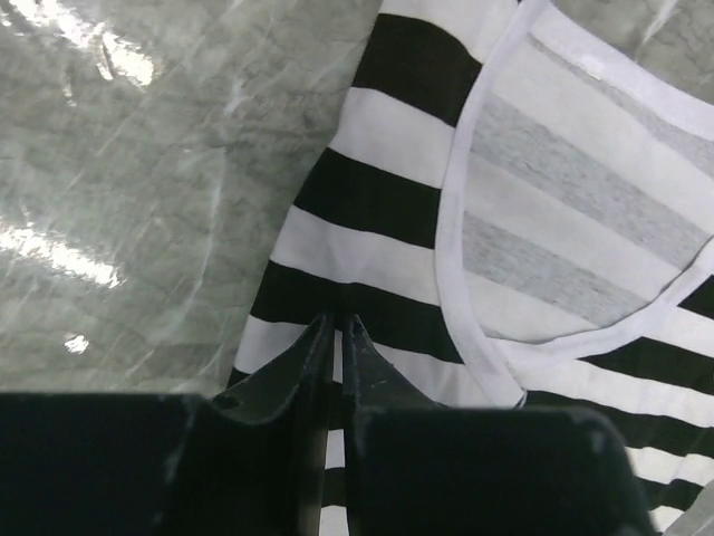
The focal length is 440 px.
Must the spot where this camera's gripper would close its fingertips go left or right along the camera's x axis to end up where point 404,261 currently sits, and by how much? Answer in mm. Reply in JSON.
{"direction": "right", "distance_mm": 23}

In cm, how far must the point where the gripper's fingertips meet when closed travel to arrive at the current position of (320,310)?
0.7

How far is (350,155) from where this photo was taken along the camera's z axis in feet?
0.452

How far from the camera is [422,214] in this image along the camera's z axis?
0.151 metres

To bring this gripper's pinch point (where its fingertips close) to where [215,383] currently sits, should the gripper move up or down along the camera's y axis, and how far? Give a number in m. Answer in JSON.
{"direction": "down", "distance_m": 0.022}

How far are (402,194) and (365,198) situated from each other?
0.043 feet

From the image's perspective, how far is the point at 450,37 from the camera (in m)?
0.135

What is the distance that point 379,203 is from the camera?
14.5 cm

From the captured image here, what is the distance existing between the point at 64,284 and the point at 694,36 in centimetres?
23.4

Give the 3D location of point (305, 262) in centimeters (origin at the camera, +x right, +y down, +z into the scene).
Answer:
(-1.7, -0.3, 14.5)

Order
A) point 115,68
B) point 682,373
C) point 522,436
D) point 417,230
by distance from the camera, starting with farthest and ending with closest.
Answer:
point 682,373 → point 417,230 → point 115,68 → point 522,436

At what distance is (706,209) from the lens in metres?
0.193

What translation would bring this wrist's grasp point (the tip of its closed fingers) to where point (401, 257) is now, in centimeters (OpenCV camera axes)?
(2.2, -2.2, 0.4)

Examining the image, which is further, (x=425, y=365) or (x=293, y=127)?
(x=425, y=365)

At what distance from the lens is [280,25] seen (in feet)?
0.399

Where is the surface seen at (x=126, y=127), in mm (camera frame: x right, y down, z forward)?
(-63, -39, 119)

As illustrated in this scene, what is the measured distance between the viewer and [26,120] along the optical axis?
0.112 metres

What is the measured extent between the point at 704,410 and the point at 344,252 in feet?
0.757

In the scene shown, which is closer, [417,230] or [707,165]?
[417,230]

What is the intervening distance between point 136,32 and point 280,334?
3.81 inches

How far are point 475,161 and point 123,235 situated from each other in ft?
0.383

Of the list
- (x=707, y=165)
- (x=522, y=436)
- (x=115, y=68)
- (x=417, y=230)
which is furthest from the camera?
(x=707, y=165)

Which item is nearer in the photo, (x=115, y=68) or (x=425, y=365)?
(x=115, y=68)

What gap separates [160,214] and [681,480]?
12.07 inches

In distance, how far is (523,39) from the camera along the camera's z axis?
14.3 cm

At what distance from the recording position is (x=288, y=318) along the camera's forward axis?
149 millimetres

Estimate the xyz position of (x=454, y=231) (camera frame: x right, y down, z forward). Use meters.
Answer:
(0.036, -0.014, 0.157)
